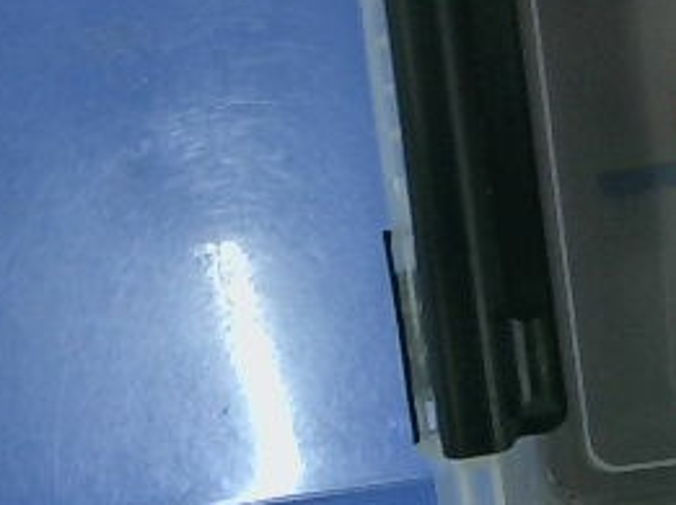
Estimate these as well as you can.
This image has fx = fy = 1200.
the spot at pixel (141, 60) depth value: 18.0 in
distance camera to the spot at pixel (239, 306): 18.3 in
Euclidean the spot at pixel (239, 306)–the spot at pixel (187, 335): 0.9 in
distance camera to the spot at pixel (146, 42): 17.9 in
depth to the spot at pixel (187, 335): 18.5 in
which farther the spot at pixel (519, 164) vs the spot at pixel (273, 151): the spot at pixel (273, 151)
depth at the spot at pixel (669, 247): 17.5 in
